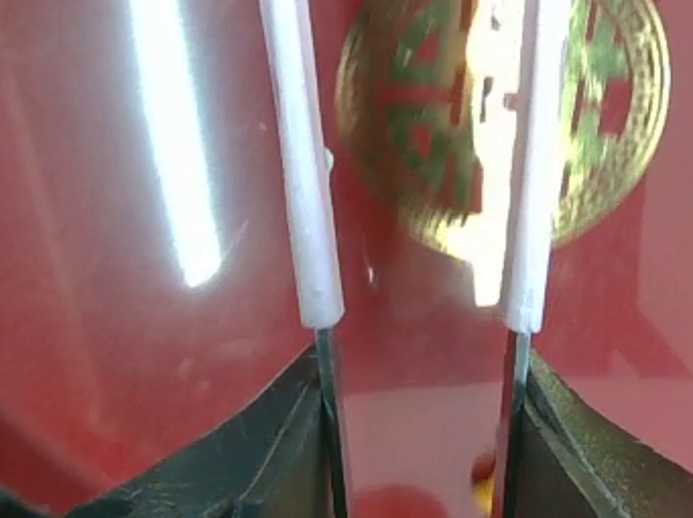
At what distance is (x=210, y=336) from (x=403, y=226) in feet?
0.17

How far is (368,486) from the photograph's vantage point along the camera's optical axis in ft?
0.69

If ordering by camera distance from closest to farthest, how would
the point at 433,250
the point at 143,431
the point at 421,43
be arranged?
1. the point at 421,43
2. the point at 433,250
3. the point at 143,431

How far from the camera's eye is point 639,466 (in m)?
0.09

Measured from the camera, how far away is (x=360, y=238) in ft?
0.59

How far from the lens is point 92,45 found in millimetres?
164

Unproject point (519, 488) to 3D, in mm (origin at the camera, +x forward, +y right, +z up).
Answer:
(125, 28, -37)

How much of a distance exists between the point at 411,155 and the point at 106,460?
0.363ft

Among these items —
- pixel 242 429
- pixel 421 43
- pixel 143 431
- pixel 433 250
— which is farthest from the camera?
pixel 143 431

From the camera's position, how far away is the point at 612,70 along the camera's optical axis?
0.531ft

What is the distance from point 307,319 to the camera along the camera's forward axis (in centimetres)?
12.3

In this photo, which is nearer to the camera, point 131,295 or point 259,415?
point 259,415

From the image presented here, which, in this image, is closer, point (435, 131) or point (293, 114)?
point (293, 114)

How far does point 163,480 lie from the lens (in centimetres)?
8.6

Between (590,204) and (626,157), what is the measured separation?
0.043 ft

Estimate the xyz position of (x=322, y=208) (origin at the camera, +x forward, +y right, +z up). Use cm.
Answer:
(12.1, -0.3, 0.8)

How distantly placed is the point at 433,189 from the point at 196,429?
8.6 cm

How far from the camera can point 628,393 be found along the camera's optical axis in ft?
0.65

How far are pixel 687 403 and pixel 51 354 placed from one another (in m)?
0.16

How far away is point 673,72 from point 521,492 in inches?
3.78

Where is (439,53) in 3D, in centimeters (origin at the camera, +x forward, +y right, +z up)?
(16.1, 1.9, 4.2)

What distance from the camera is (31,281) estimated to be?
0.19 metres
